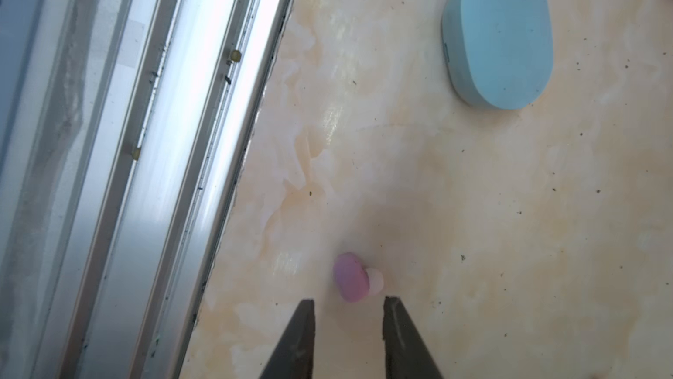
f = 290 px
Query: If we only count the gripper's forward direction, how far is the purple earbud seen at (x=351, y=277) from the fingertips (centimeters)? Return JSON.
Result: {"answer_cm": 3.6}
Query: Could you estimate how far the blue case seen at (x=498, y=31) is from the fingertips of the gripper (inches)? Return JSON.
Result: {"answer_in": 4.6}
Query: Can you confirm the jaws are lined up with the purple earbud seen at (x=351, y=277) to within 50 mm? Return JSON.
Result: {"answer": true}
